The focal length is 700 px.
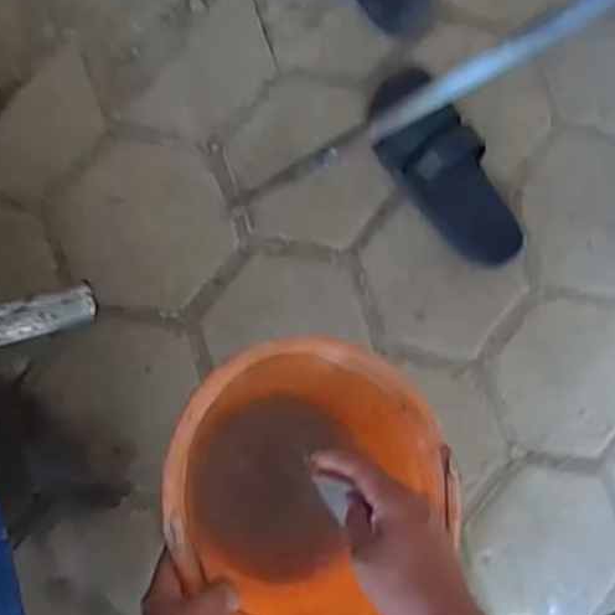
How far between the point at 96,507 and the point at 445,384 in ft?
1.405

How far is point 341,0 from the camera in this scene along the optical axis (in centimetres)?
83.9

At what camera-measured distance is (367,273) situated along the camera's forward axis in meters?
0.836

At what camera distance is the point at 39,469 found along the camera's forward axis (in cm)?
75.2

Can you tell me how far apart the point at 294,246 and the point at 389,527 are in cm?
40.6

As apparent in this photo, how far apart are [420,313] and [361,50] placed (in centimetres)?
32.8

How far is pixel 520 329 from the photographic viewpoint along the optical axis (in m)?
0.868

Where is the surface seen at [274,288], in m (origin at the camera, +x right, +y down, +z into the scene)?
(-0.039, -0.023, 0.813)

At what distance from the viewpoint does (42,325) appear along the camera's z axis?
533mm

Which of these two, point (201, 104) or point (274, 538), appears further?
point (201, 104)

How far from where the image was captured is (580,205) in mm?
874

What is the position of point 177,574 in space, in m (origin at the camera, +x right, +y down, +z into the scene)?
(-0.096, 0.196, 0.522)

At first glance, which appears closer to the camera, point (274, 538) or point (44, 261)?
point (274, 538)

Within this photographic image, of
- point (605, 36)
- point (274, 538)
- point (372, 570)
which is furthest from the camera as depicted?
point (605, 36)

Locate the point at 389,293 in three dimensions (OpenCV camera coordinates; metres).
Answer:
(0.097, -0.018, 0.844)

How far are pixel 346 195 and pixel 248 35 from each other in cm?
21.9

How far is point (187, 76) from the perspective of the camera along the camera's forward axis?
79.1cm

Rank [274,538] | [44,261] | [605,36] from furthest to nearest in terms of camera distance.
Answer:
[605,36]
[44,261]
[274,538]

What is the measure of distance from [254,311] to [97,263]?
186 millimetres

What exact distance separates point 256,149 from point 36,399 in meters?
0.376

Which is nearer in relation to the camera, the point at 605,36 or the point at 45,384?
the point at 45,384

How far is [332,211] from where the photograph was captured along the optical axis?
32.12 inches

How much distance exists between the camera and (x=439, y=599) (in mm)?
442
